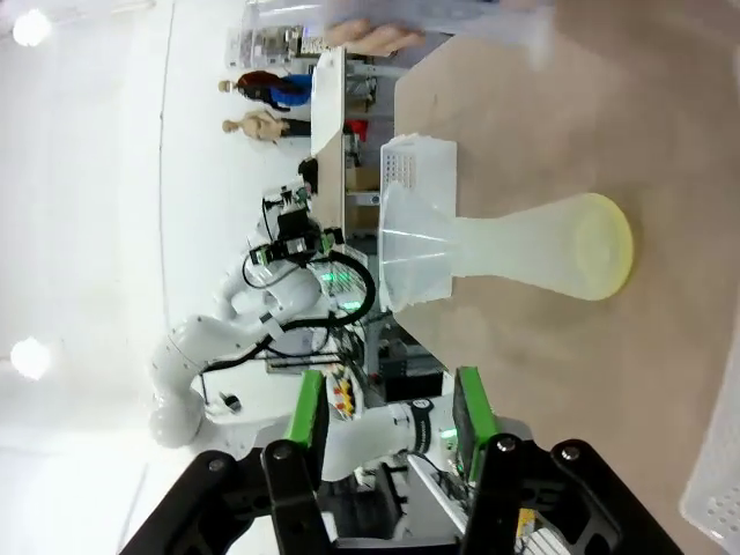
Q1. From this vantage point, how far off is point (720, 340)? Use inches. Digits only.
A1. 9.5

Q2. Which of point (449, 82) or point (648, 380) is the shorter distance from the camera?
A2. point (648, 380)

Q3. Which is nearer in depth, point (81, 415) or point (175, 392)?
A3. point (175, 392)

Q4. Quick one: point (293, 143) or point (355, 531), which is farther out from the camera?
A4. point (293, 143)

Q5. I want to know how far point (449, 82) is from point (293, 143). Use inches. Digits only.
A5. 160.2

Q6. How much distance lies between point (175, 392) and point (720, 340), point to point? Use inches. Digits only.
A6. 33.0

